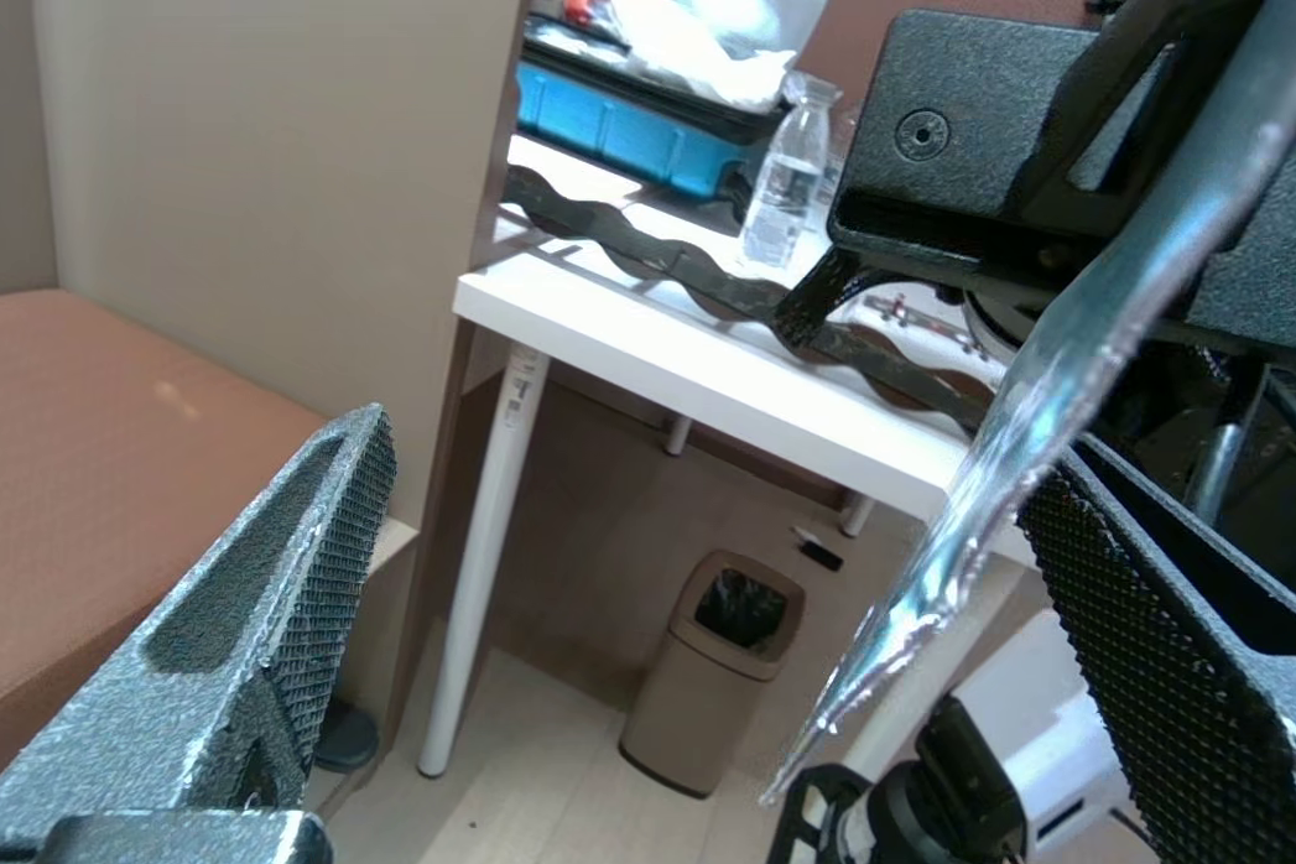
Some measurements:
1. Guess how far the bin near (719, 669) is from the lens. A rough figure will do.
105 cm
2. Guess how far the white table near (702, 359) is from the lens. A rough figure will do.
68 cm
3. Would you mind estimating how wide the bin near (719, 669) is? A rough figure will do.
15 cm
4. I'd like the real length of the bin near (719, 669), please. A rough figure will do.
35 cm
